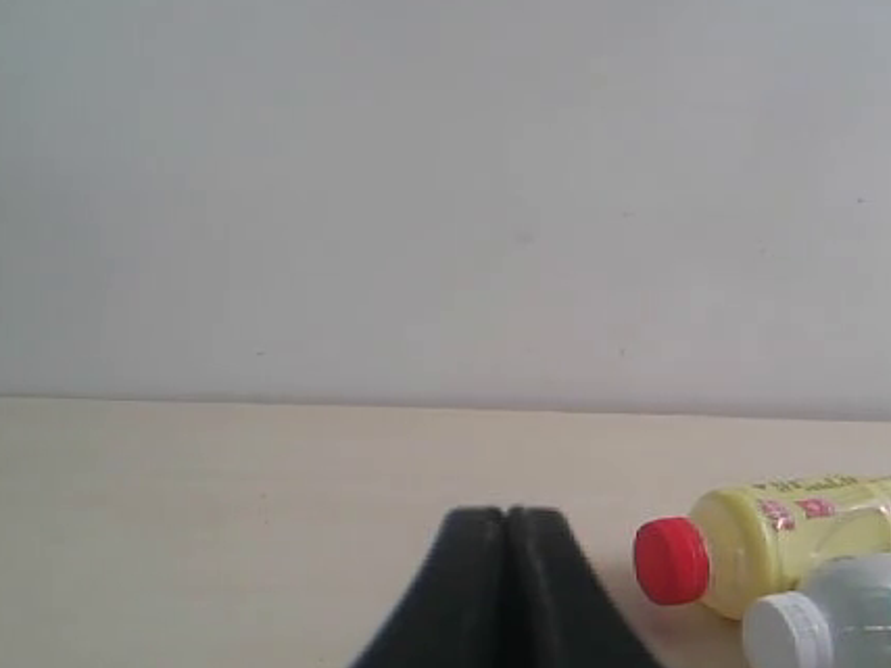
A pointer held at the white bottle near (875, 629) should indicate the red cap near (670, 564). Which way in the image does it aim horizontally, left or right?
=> left
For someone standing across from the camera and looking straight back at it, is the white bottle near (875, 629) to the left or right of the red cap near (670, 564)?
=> left
